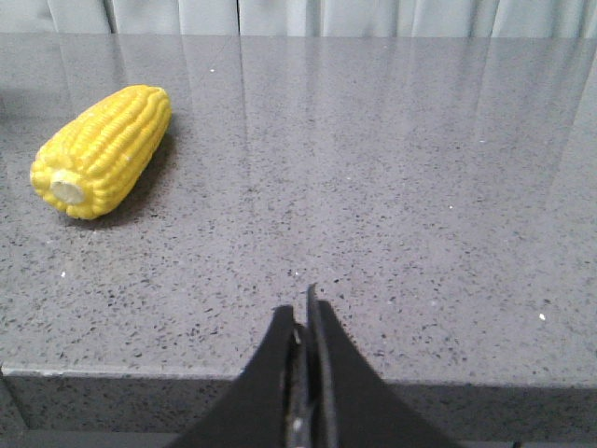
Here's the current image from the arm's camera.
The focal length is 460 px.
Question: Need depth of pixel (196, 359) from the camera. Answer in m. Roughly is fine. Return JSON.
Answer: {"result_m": 0.19}

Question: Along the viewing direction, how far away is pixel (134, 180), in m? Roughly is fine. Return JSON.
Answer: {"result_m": 0.28}

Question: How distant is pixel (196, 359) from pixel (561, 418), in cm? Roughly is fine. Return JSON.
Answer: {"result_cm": 15}

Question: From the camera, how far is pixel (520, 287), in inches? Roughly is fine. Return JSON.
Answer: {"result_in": 9}

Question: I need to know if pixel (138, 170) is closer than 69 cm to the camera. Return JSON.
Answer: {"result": true}

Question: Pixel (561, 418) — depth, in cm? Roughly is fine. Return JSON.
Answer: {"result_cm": 18}

